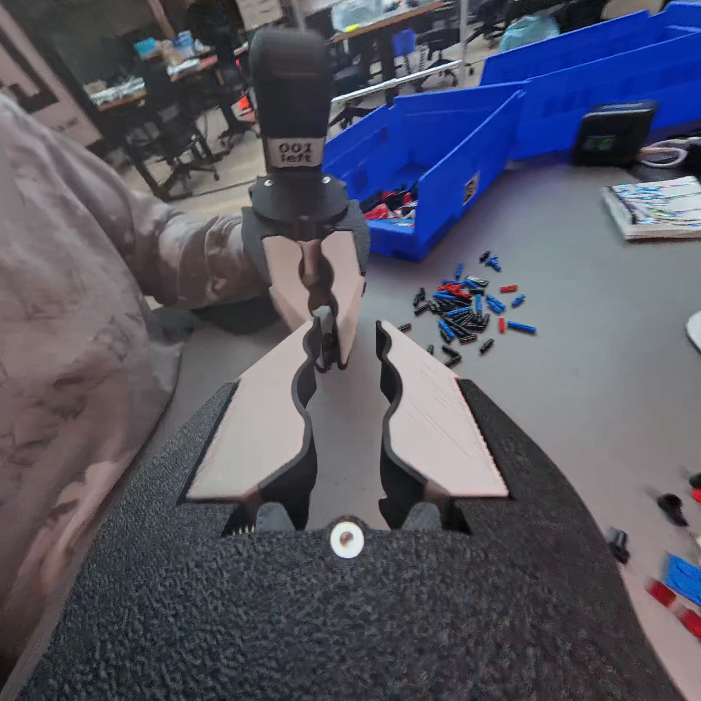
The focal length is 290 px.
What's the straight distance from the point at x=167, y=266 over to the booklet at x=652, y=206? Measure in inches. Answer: 21.9 inches
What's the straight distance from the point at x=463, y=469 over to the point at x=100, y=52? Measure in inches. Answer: 250.7 inches
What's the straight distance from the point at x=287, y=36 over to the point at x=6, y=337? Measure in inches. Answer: 11.0 inches
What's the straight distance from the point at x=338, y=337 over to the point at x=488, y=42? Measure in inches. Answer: 236.1 inches
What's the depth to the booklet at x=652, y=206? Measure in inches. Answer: 12.4 inches
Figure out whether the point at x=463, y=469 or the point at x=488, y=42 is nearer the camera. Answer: The point at x=463, y=469
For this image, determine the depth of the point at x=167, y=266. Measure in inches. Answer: 14.4 inches
